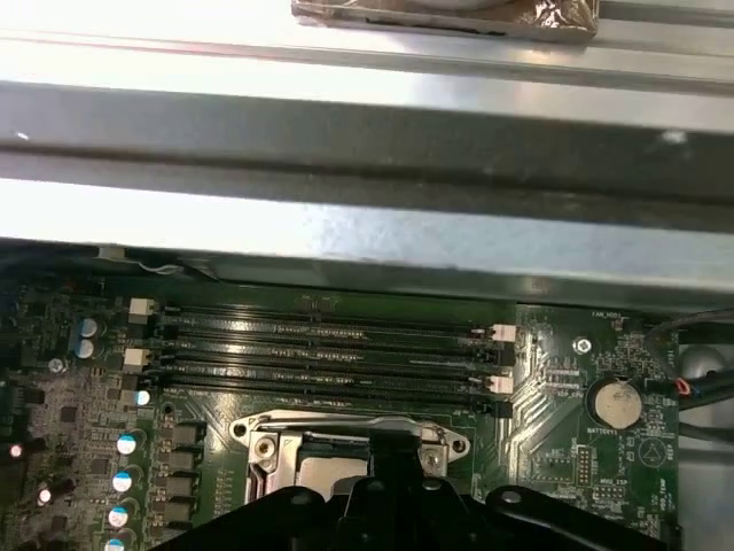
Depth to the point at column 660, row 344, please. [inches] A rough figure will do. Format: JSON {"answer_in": 8}
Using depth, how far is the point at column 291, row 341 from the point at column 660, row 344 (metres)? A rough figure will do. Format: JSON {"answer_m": 0.16}
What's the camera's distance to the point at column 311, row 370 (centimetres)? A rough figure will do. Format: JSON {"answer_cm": 20}
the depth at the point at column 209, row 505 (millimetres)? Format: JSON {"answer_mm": 190}
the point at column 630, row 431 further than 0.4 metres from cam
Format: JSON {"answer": false}
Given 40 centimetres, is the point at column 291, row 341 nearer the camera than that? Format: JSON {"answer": true}
